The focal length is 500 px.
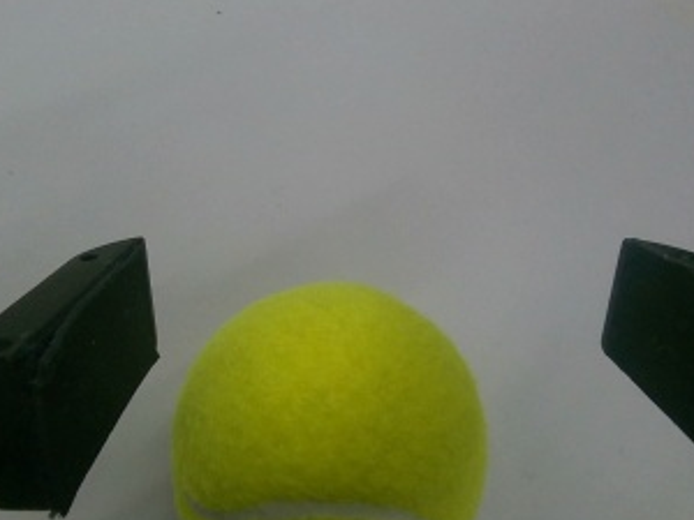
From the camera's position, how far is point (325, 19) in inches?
8.23

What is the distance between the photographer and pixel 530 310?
6.92 inches

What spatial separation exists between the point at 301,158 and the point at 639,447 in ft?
0.482

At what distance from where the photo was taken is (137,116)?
0.169 meters

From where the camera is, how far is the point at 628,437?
16.5 cm

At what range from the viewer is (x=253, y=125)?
0.179 m

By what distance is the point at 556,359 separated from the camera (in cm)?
17.0

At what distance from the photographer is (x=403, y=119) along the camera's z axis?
197 mm

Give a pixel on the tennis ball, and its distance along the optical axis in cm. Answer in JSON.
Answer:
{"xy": [331, 412], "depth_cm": 8.1}

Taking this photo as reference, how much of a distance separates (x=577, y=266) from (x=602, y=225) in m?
0.025

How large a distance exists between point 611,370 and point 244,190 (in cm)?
13.9

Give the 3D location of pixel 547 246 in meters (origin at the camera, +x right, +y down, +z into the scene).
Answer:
(0.074, -0.005, 0.189)

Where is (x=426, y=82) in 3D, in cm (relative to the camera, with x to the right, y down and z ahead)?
(3.3, -7.4, 20.9)

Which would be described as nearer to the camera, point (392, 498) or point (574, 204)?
point (392, 498)

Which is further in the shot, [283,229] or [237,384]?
[283,229]

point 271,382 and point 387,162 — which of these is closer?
point 271,382

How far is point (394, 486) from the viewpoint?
0.264ft
